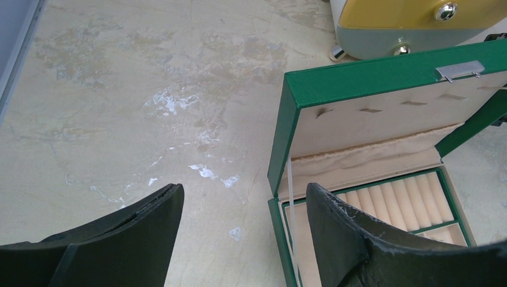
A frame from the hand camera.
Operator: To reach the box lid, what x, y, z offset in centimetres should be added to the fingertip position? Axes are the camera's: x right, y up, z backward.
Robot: (7.2, 4.7, -6.5)
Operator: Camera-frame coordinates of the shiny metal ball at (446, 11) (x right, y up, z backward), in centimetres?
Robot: (21.7, 15.4, -29.1)
